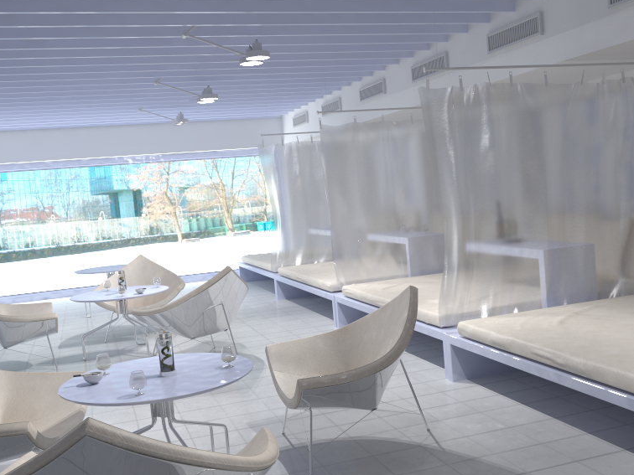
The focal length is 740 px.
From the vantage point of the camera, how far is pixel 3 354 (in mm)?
6930

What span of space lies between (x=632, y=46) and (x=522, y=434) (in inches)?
99.0

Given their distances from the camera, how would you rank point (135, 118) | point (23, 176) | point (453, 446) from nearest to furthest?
point (453, 446)
point (135, 118)
point (23, 176)

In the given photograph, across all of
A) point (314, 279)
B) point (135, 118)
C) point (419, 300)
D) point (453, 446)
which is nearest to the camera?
point (453, 446)

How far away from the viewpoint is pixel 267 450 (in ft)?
7.66

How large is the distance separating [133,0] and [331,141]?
8.40ft

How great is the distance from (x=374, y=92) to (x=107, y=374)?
537 cm

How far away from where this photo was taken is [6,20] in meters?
4.70

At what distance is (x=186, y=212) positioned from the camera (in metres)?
13.1

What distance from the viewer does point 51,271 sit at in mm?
12499

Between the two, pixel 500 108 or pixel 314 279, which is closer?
pixel 500 108

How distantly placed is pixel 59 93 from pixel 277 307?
3.23 m

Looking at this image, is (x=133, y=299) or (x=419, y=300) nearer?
(x=419, y=300)

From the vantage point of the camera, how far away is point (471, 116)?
185 inches

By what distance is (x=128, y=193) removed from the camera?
12.8 m

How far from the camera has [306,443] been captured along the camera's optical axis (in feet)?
12.4

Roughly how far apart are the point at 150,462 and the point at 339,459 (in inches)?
68.3

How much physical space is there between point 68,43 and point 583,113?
3.69 metres

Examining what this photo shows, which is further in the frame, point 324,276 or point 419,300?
point 324,276

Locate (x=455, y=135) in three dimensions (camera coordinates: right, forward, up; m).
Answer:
(0.87, 4.64, 0.64)

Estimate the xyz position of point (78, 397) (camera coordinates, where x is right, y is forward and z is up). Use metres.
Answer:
(-0.95, 3.00, -0.64)

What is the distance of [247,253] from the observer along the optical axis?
13486 mm

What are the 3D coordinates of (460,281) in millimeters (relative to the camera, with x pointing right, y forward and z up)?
(913, 4693, -282)
